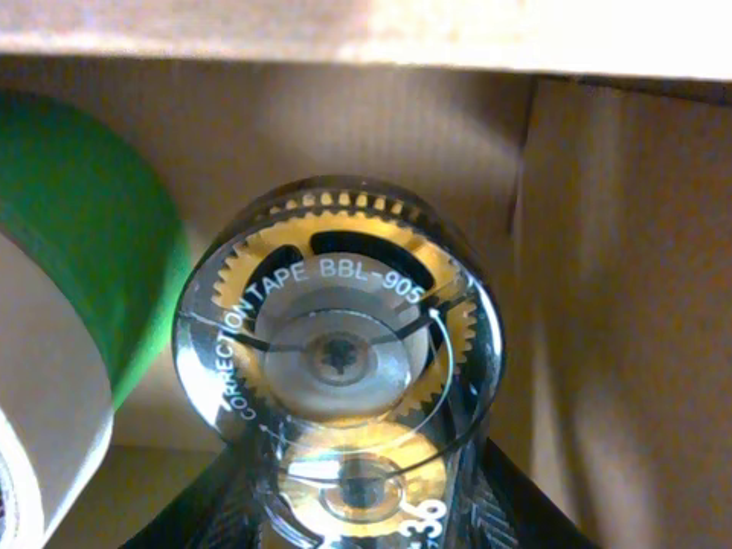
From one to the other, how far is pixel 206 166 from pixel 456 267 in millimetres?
90

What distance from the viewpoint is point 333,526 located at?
0.08 m

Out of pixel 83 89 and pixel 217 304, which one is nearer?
pixel 217 304

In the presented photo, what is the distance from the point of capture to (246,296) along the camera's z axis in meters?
0.08

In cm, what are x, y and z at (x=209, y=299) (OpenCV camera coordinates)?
(-2.4, 0.4, 7.7)

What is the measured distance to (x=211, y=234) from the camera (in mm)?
145

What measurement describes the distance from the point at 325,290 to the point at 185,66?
8.6cm

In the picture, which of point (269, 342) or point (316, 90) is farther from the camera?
point (316, 90)

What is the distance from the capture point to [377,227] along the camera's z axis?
2.85 inches

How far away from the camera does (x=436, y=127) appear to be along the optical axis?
0.425ft

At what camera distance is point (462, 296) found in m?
0.07

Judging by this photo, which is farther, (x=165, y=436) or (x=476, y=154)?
(x=165, y=436)

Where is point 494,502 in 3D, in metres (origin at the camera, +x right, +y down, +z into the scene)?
(0.018, 0.032, 0.068)

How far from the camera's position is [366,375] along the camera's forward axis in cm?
7.6

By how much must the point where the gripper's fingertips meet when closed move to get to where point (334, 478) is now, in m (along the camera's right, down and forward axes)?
(-0.004, -0.002, -0.016)

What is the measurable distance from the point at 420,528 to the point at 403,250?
1.82 inches

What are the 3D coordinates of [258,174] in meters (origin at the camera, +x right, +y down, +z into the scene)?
(-0.030, -0.028, 0.137)

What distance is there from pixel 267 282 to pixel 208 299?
0.01 meters

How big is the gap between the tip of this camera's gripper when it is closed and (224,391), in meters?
0.03

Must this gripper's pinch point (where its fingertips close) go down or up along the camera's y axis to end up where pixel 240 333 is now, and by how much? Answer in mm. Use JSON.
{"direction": "up", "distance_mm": 25}

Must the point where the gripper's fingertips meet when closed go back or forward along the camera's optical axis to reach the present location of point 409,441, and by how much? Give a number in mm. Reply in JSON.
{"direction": "back", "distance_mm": 18}

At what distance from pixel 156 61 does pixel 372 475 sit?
113 millimetres

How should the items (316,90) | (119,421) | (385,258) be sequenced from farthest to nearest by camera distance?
(119,421) > (316,90) > (385,258)

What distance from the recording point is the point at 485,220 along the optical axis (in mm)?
139

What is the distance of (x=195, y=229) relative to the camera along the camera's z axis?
14.4cm

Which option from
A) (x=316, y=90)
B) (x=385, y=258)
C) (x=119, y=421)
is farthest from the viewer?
(x=119, y=421)
